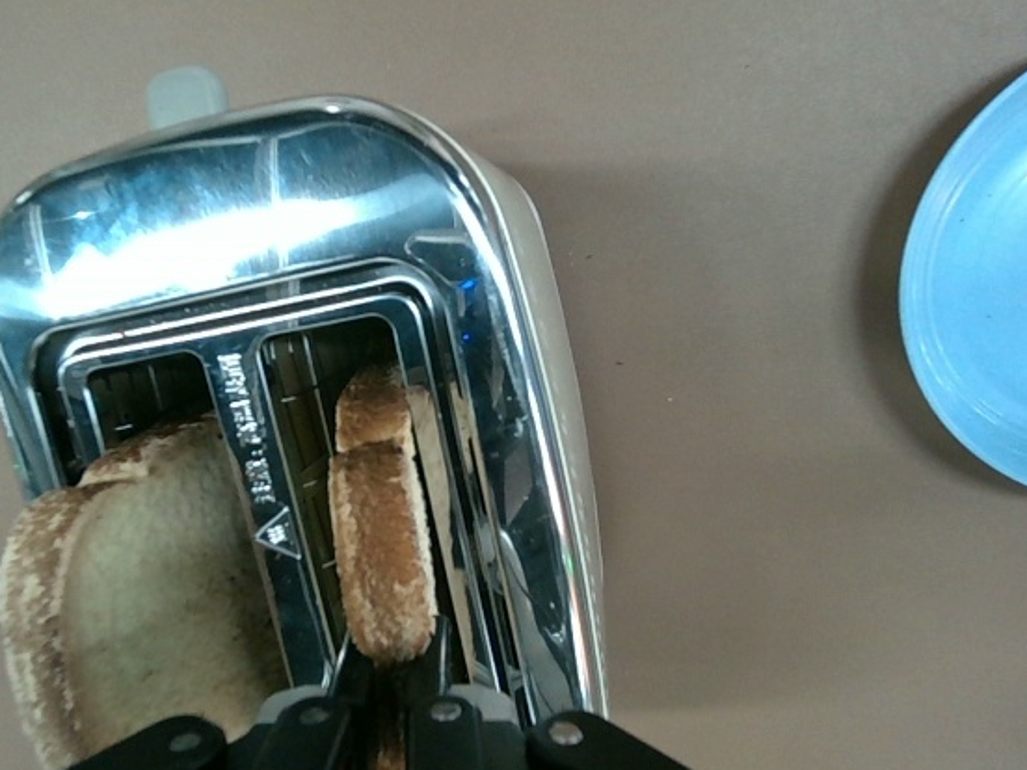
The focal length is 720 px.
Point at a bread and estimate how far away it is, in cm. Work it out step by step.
Location: (131, 596)
Edge pixels: (3, 633), (255, 568)
Size in the image = √((255 - 3)² + (633 - 568)²) = 260 px
Physical size ≈ 6.7 cm
Depth = focal length · physical size / size in the image = 720 · 6.7 / 260 = 18.6 cm
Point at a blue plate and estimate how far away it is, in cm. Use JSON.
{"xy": [966, 289], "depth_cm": 30.6}
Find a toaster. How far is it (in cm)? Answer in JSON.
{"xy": [218, 265], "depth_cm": 18.0}
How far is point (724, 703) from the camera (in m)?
0.38
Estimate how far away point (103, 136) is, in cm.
37.1
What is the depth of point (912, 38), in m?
0.30
